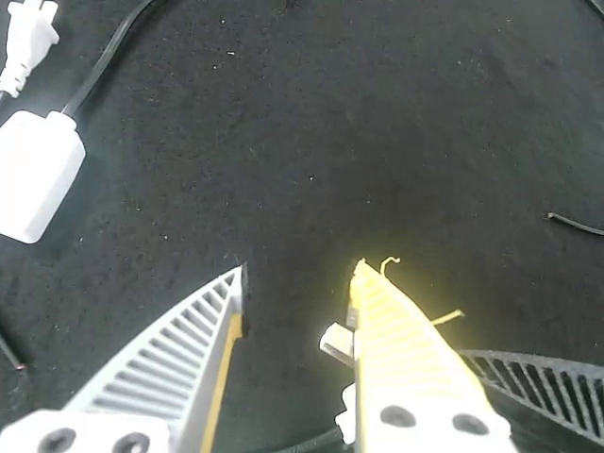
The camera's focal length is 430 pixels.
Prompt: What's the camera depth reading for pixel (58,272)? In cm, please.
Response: approx. 18.2 centimeters

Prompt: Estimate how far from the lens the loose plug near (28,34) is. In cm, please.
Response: approx. 19.3 centimeters

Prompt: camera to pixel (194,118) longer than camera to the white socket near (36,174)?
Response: yes

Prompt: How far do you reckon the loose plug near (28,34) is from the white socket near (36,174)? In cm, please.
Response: approx. 7.0 centimeters

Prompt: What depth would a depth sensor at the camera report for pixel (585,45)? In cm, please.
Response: approx. 29.7 centimeters

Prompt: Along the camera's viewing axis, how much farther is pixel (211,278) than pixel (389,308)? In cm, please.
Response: approx. 8.5 centimeters

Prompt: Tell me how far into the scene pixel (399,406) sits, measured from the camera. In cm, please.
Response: approx. 7.9 centimeters

